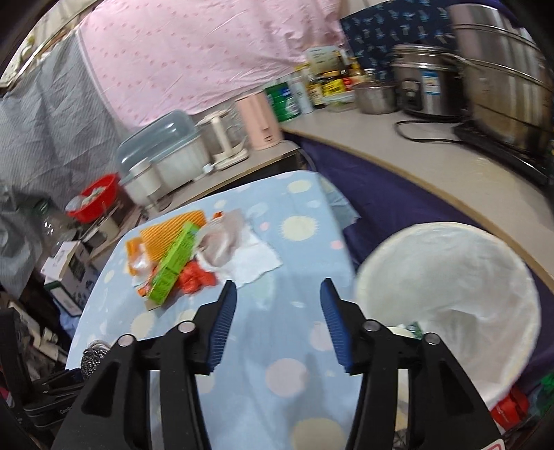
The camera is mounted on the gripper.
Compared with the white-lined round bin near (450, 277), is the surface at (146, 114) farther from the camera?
yes
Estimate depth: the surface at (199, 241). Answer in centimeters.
32.5 cm
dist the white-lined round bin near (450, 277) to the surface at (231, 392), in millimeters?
369 mm
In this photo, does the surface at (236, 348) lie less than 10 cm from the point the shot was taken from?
no
